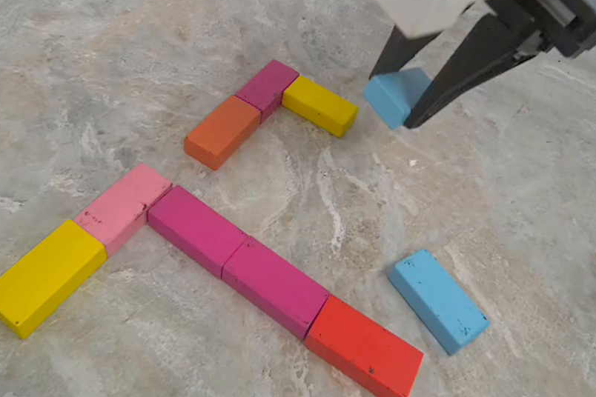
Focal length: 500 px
breadth of the yellow block @ (55, 267)	3.3 cm
range to the blue block @ (456, 320)	29.5 cm
the blue block @ (456, 320) distance from the yellow block @ (55, 267)	23.4 cm
